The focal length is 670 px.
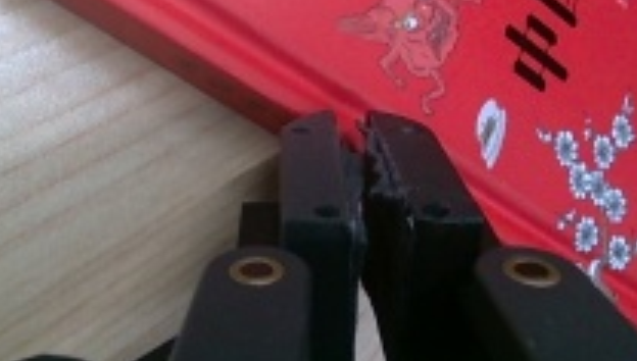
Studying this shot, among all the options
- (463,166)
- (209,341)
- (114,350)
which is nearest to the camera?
(209,341)

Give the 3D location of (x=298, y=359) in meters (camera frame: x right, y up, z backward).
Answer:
(-0.002, -0.016, -0.058)

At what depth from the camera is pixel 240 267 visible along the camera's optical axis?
0.231 ft

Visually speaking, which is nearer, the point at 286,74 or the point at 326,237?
the point at 326,237

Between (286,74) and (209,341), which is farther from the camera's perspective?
(286,74)

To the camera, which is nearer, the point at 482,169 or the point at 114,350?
the point at 114,350

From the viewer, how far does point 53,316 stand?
0.090 m

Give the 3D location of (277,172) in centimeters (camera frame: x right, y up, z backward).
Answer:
(-0.7, 0.1, -11.2)

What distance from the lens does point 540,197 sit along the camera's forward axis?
0.129 m

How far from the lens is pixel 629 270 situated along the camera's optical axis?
0.140m

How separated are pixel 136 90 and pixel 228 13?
0.018 meters

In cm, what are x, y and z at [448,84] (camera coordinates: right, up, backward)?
(2.3, 1.7, -12.1)

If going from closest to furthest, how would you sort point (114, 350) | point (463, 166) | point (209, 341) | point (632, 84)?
point (209, 341) → point (114, 350) → point (463, 166) → point (632, 84)

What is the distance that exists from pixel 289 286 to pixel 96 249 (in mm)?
40

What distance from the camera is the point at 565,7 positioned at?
141mm

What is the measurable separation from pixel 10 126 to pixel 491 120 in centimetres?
8.3

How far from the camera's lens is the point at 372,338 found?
108 mm

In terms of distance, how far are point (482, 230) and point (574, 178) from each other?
69 mm

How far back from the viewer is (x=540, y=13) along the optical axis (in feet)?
0.448

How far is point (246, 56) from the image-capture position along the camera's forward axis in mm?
99

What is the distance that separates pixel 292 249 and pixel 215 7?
0.043 metres

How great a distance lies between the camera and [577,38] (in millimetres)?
142
